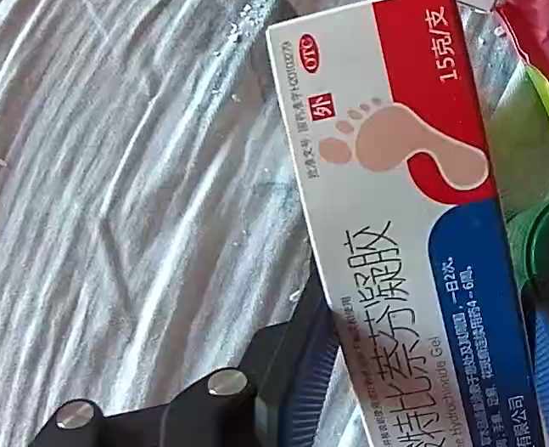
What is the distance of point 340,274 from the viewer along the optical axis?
105 millimetres

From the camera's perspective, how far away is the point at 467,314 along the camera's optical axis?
0.099 m

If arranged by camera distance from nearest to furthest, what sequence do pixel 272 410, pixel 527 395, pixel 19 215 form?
pixel 272 410
pixel 527 395
pixel 19 215

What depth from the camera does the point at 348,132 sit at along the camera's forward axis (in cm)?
9.9

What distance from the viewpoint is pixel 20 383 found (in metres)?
0.187

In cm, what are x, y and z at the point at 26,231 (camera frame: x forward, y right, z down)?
(19.4, -10.1, 0.6)

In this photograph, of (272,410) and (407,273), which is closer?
(272,410)

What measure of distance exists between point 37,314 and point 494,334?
16.7 centimetres

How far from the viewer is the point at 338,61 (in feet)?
0.321

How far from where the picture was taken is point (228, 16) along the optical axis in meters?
0.197

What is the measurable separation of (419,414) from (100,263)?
0.428ft

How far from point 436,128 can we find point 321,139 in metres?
0.023

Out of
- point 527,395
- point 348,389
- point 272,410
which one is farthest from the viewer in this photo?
point 348,389

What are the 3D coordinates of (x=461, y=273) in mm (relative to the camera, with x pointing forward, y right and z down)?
(98, 36, 10)

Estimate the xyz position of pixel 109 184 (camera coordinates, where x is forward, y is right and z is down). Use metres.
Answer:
(0.193, -0.064, -0.013)

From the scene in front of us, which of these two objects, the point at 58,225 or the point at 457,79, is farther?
the point at 58,225

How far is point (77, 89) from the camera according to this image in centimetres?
20.0

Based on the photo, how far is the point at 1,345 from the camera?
0.190m

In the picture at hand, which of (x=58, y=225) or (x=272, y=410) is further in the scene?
(x=58, y=225)

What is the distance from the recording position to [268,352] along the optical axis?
9.3 centimetres

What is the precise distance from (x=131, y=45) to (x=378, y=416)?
0.544ft

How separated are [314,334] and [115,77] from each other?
0.146 meters
